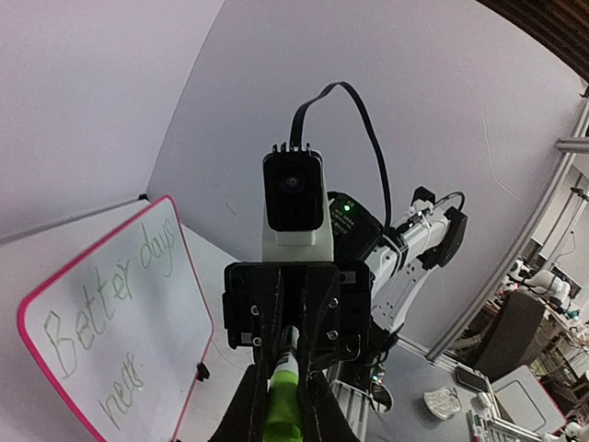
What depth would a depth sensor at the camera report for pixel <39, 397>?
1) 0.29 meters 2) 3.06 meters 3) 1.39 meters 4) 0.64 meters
1
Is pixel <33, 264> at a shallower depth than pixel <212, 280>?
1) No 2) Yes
2
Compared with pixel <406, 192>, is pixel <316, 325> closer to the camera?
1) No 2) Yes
2
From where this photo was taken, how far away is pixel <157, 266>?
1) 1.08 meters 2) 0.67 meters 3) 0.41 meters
3
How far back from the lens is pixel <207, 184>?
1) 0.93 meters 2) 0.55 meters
1
